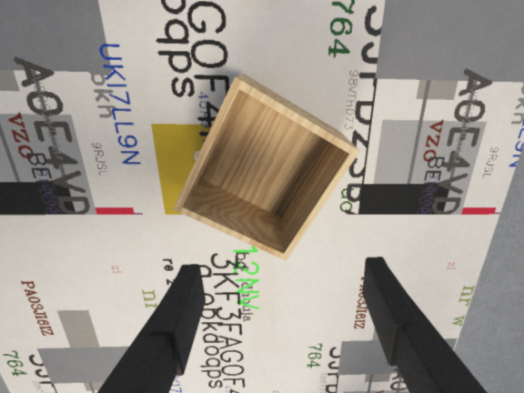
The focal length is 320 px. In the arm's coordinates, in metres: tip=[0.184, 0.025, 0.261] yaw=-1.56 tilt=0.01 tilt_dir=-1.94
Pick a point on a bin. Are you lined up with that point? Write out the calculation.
Bin: at (265, 169)
Spot straight below the gripper: (277, 163)
Offset right in the picture ≈ -0.011 m
Offset up in the picture ≈ -0.005 m
Picture right, in the arm's axes = (cos(yaw), sin(yaw)) = (cos(-1.56), sin(-1.56)) = (0.011, -1.000)
Picture up, in the arm's axes = (-sin(yaw), cos(yaw)) = (1.000, 0.011)
Move = offset right * picture right + offset up * picture up = -0.011 * (0.011, -1.000) + (-0.005) * (1.000, 0.011) = (-0.005, 0.011) m
Target = tip + move = (0.184, 0.025) + (-0.005, 0.011) = (0.179, 0.036) m
Distance to move = sqrt((-0.005)^2 + 0.011^2) = 0.012 m
Lined up (within 0.02 m)? 0.012 < 0.02, so yes
